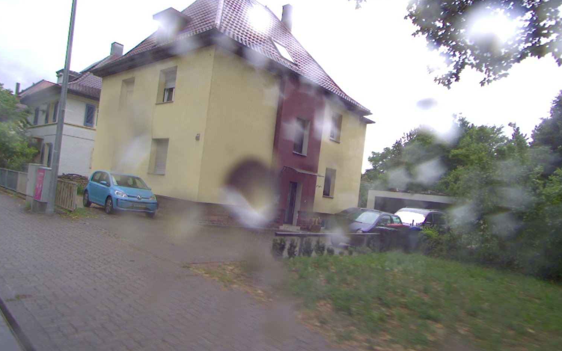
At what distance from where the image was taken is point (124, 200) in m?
12.9

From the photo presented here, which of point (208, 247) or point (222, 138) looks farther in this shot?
point (222, 138)

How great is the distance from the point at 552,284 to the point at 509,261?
118 centimetres

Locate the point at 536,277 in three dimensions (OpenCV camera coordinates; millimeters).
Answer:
(6908, 2639, 9580)

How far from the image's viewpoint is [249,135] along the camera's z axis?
15.6 meters

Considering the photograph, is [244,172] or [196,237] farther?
[244,172]

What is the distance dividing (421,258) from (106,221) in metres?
9.20

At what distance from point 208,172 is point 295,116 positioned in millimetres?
5208

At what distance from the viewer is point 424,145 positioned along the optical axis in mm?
42108

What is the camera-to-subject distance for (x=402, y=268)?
7675mm

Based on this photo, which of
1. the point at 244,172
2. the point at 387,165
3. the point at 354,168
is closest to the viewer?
the point at 244,172

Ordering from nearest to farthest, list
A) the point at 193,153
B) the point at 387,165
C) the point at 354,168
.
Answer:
the point at 193,153 → the point at 354,168 → the point at 387,165

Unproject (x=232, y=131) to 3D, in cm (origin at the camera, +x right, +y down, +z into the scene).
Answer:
(-193, -169, 1498)

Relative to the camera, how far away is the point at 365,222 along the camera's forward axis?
14321mm

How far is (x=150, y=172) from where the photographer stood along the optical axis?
1678cm

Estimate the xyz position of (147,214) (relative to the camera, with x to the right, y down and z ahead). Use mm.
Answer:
(-4946, 1412, 13853)

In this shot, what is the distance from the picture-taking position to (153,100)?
1703 cm

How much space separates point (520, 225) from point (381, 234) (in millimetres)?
3861

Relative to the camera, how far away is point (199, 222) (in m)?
14.1

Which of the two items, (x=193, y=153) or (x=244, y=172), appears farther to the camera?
(x=244, y=172)

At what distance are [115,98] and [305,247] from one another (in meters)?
15.4

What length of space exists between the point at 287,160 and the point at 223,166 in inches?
136

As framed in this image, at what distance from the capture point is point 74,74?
97.8 ft
